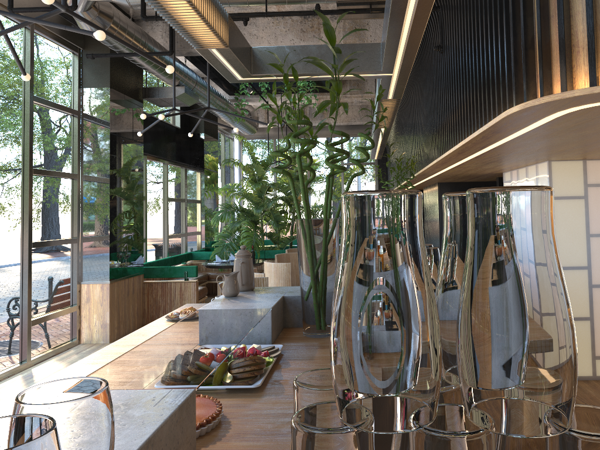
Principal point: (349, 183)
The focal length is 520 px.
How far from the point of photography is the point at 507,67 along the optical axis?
8.26 feet

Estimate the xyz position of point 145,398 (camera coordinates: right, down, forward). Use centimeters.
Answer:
(-45, 47, 114)

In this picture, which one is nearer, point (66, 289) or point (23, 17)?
point (23, 17)

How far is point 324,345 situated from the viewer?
84.4 inches

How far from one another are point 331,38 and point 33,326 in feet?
17.3

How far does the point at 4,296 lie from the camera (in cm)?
533

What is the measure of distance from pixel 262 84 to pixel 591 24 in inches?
342

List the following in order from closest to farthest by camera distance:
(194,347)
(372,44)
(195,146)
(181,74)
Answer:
(194,347) → (372,44) → (181,74) → (195,146)

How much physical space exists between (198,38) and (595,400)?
13.6 ft

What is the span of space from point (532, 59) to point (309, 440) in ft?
7.17

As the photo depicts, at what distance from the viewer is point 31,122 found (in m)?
5.74

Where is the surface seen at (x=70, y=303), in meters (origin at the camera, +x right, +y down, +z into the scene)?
(-3.49, 1.50, 6.50)

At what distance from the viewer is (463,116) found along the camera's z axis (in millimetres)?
3624

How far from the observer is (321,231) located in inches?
89.0

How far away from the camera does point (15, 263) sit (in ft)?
18.1

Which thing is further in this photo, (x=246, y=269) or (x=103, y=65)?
(x=103, y=65)

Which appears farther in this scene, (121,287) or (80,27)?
(121,287)

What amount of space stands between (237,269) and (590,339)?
364 cm

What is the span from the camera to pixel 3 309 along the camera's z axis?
17.4 feet

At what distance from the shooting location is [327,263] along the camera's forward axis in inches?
89.4

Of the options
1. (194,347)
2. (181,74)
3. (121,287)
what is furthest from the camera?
(181,74)

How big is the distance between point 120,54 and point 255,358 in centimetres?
474

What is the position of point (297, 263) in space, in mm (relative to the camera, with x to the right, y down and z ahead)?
(-623, 956, 6216)
